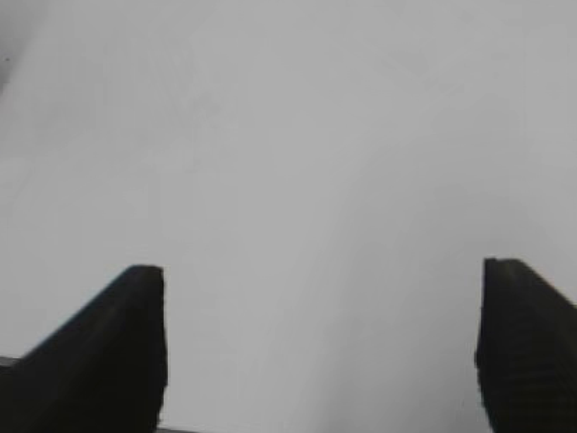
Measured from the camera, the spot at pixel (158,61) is 48 cm away.
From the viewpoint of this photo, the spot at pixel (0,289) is 39 cm away.
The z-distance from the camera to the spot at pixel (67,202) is 42 cm.
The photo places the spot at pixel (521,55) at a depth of 46 cm.
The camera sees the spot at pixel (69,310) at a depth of 38 cm.
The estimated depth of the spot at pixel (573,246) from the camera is 38 cm.
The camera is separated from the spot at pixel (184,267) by 39 cm.
